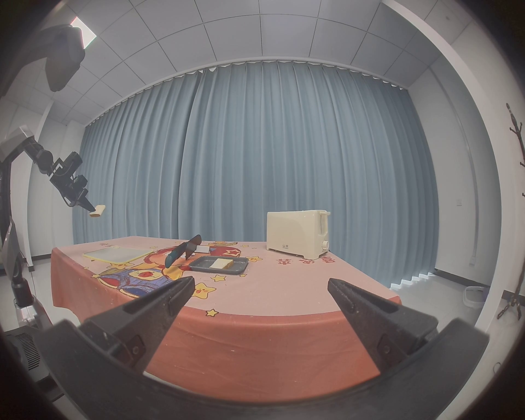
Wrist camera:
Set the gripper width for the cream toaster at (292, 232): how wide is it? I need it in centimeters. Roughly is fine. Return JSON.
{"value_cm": 15}
